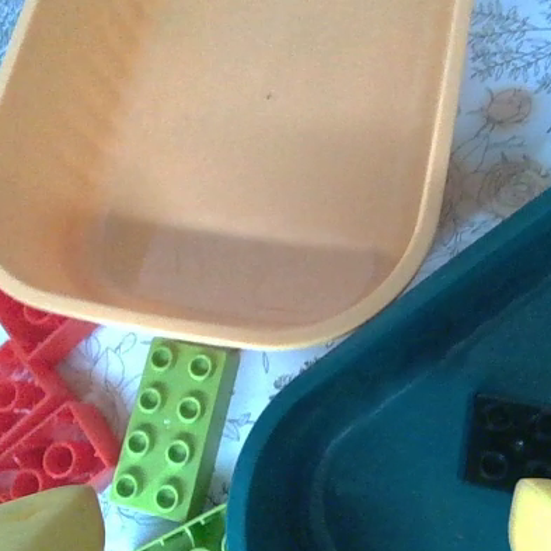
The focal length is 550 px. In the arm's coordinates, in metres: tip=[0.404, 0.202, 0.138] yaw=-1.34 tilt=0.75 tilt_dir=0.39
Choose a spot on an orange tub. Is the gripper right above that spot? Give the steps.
Orange tub: pixel (229, 135)
Spot straight below the gripper: (352, 489)
Offset right in the picture ≈ -0.048 m
Offset up in the picture ≈ 0.153 m
Picture right, in the arm's axes = (cos(yaw), sin(yaw)) = (cos(-1.34), sin(-1.34)) = (0.229, -0.973)
Picture up, in the arm's axes = (-sin(yaw), cos(yaw)) = (0.973, 0.229)
Move = offset right · picture right + offset up · picture up = -0.048 · (0.229, -0.973) + 0.153 · (0.973, 0.229) = (0.138, 0.082) m
Target = tip + move = (0.404, 0.202) + (0.138, 0.082) = (0.542, 0.284) m
Length of the move = √(0.138² + 0.082²) = 0.161 m
Lined up (within 0.02 m)? 0.161 ≥ 0.02, so no
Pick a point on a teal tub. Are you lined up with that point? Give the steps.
Teal tub: pixel (311, 498)
Spot straight below the gripper: (352, 489)
Offset right in the picture ≈ -0.014 m
Offset up in the picture ≈ -0.003 m
Picture right, in the arm's axes = (cos(yaw), sin(yaw)) = (cos(-1.34), sin(-1.34)) = (0.229, -0.973)
Picture up, in the arm's axes = (-sin(yaw), cos(yaw)) = (0.973, 0.229)
Move = offset right · picture right + offset up · picture up = -0.014 · (0.229, -0.973) + (-0.003) · (0.973, 0.229) = (-0.006, 0.013) m
Target = tip + move = (0.404, 0.202) + (-0.006, 0.013) = (0.398, 0.215) m
Length of the move = √((-0.006)² + 0.013²) = 0.014 m
Lined up (within 0.02 m)? 0.014 < 0.02, so yes
